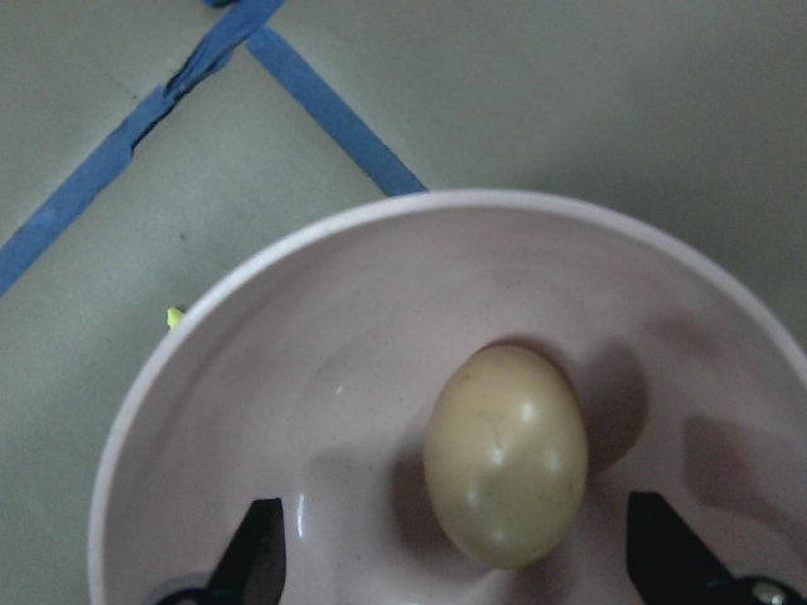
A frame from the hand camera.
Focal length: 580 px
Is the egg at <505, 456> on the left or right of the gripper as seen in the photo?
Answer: I'd say right.
